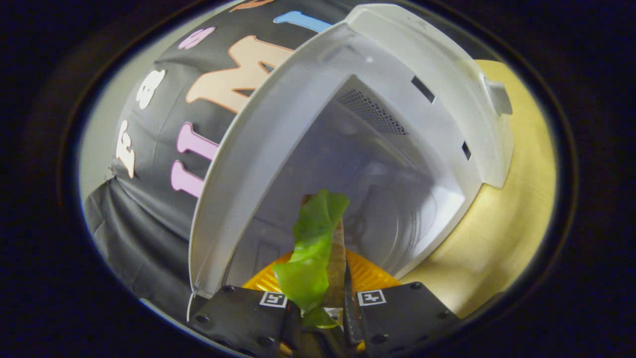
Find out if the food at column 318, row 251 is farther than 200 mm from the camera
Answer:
no
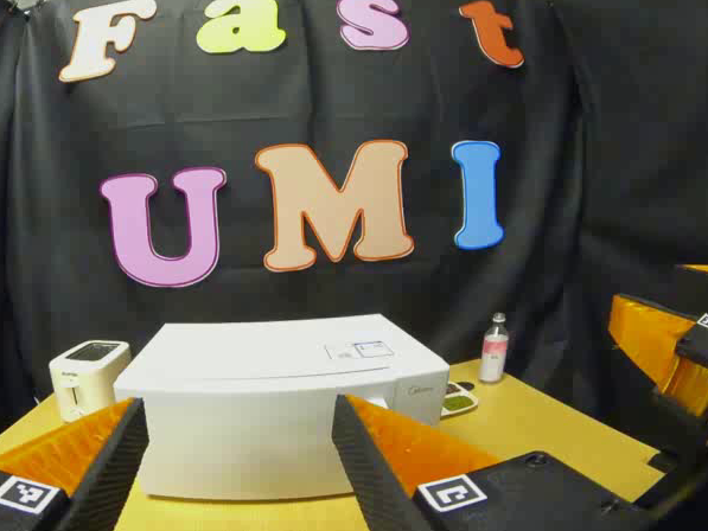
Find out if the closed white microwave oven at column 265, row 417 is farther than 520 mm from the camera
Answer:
no
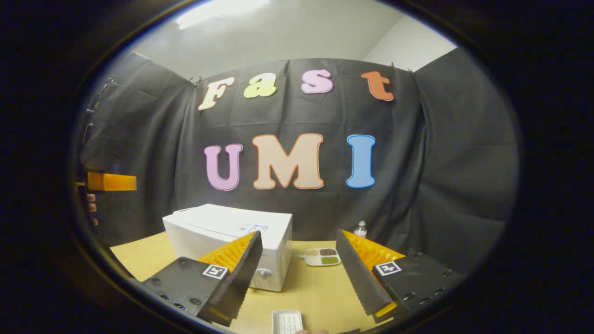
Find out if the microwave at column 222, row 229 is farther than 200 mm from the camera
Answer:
yes
